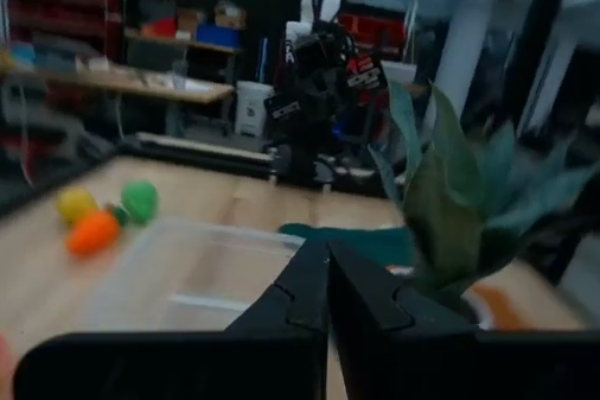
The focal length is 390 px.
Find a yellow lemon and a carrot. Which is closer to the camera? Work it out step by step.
Yellow lemon: pixel (77, 204), depth ≈ 47.8 cm
Carrot: pixel (95, 233), depth ≈ 42.9 cm
Comparison: 42.9 < 47.8
Answer: carrot
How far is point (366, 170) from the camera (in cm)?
83.6
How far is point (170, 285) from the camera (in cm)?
40.1
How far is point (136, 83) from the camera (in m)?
2.206
